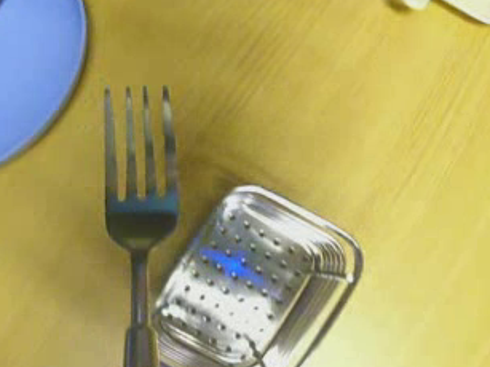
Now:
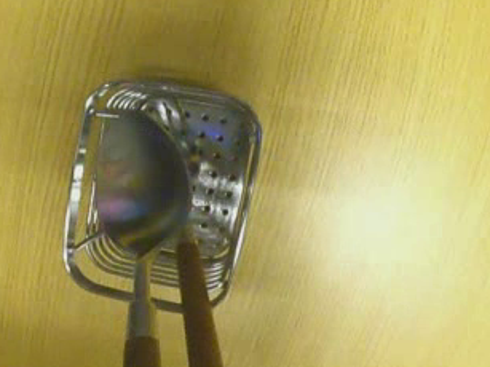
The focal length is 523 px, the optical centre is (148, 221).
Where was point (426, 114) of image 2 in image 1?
[450, 291]
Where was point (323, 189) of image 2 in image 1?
[343, 331]
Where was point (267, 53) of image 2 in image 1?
[345, 200]
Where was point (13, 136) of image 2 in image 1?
[83, 191]
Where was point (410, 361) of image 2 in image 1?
out of view
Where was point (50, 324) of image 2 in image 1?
out of view
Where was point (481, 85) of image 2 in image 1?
out of view
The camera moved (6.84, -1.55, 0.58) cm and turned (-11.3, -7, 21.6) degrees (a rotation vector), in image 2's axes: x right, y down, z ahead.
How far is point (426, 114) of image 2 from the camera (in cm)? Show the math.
Same point in image 1: (450, 291)
Lens distortion: too large to triangulate
Depth by eye ≈ 26.6 cm
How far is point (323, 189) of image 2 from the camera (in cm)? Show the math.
Same point in image 1: (343, 331)
Lens distortion: too large to triangulate
Depth by eye ≈ 28.8 cm
